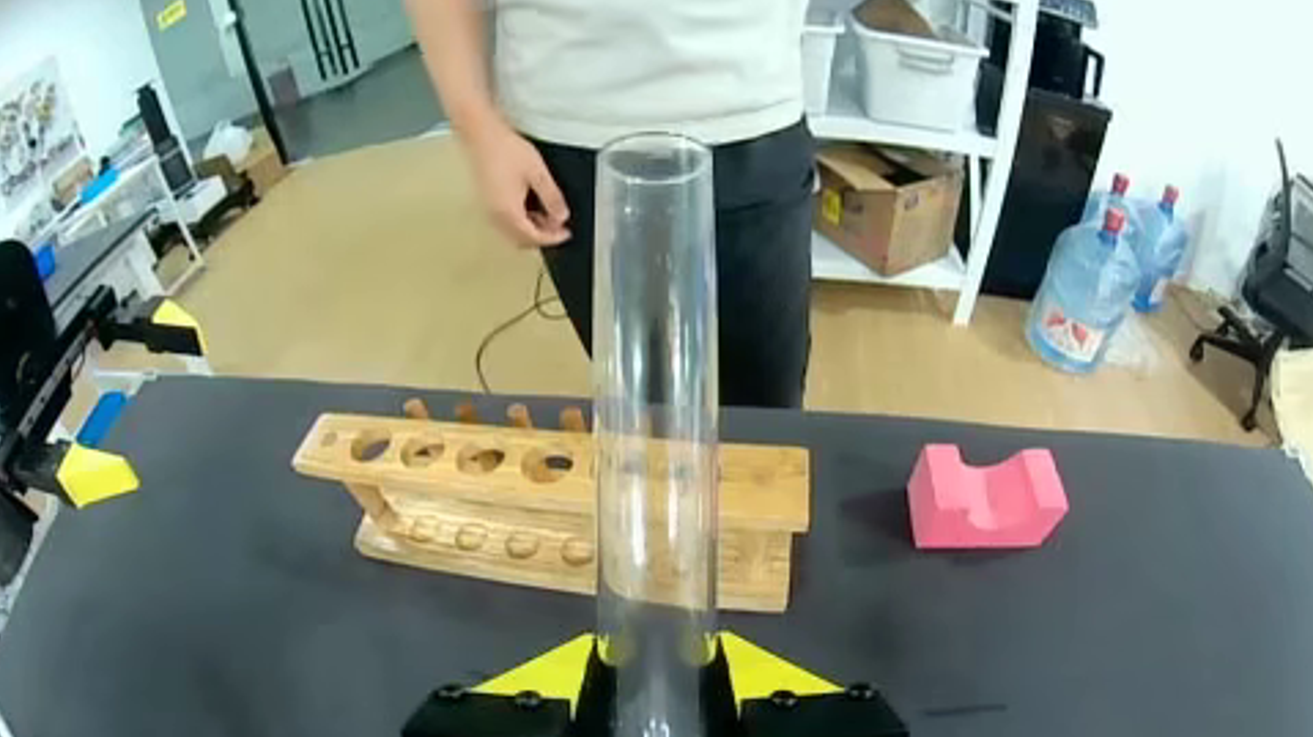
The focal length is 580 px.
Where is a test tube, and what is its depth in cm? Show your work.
Pixel: (653, 327)
Opposite edges: (598, 579), (714, 579)
Size in pixels = 714 - 598 = 116 px
Actual size ~ 2.1 cm
Distance = focal length * actual size / size in pixels = 580 * 2.1 / 116 = 10.5 cm
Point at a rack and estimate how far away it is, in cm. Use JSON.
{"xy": [971, 146], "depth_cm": 114.0}
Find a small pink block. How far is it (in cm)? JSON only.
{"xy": [1001, 505], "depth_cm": 27.3}
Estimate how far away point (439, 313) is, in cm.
172.9
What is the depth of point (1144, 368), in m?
1.379
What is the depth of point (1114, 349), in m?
1.436
